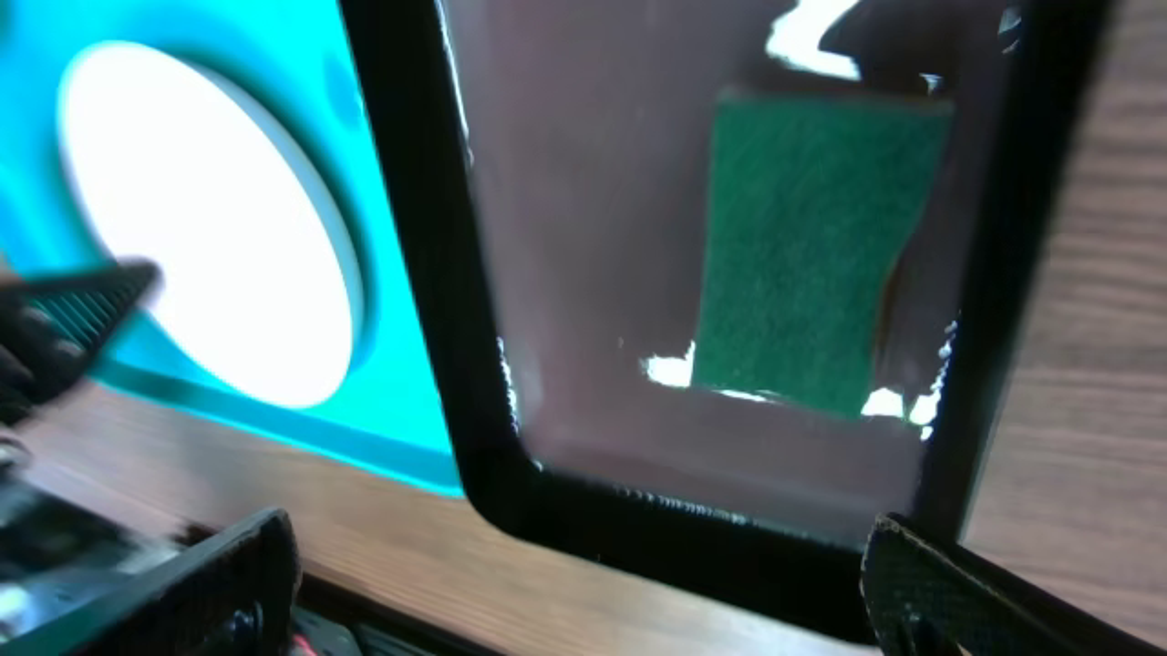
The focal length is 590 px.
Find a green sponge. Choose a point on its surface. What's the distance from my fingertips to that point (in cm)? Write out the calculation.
Where the fingertips would meet: at (576, 542), depth ≈ 9.5 cm
Green sponge: at (825, 163), depth ≈ 15.0 cm
Forward = object depth − fingertip depth = 15.0 − 9.5 = 5.5 cm
Right of the fingertips ≈ 6.3 cm
Down from the fingertips ≈ -7.6 cm
Straight-line distance = √(forward² + right² + down²) = √(5.5² + 6.3² + (-7.6)²) = 11.3 cm
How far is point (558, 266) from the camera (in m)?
0.23
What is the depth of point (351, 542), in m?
0.43
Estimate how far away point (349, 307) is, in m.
0.29
